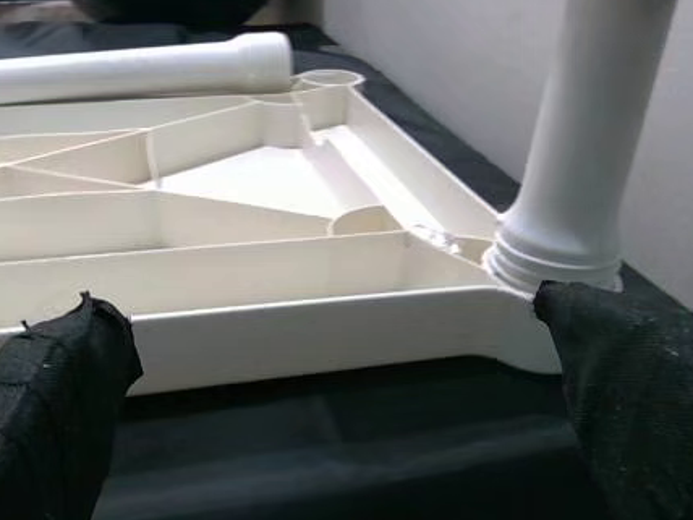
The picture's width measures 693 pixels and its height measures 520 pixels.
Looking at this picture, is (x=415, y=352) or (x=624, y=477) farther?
(x=415, y=352)

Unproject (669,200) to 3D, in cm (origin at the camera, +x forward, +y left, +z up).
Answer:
(38.3, -18.1, 3.4)

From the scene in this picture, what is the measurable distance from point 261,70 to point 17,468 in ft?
1.48

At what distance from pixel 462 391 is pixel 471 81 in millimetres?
362

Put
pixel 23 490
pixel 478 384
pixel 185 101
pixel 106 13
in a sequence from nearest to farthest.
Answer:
pixel 23 490
pixel 478 384
pixel 185 101
pixel 106 13

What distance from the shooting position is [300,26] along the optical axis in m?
0.91

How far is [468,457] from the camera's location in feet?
0.78

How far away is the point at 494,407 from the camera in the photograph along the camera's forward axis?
0.26 m

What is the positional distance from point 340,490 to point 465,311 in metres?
0.09

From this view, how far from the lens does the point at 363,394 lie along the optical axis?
0.26m

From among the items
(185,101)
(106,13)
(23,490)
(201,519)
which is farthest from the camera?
(106,13)

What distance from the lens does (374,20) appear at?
0.75 meters

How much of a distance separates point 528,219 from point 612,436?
7.70 inches

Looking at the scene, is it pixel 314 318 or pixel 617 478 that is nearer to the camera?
pixel 617 478

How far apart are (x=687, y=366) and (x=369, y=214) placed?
24.2cm

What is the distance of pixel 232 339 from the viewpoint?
0.786ft

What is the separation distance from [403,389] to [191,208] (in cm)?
13.1

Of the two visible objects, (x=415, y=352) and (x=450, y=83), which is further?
(x=450, y=83)

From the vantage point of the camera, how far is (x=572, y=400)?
0.10 metres

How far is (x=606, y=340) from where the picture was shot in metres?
0.09

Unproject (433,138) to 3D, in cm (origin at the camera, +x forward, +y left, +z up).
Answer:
(53.1, -6.9, 9.6)

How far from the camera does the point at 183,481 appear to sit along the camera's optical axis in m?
0.22

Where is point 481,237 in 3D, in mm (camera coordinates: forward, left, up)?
(337, -67, 11)
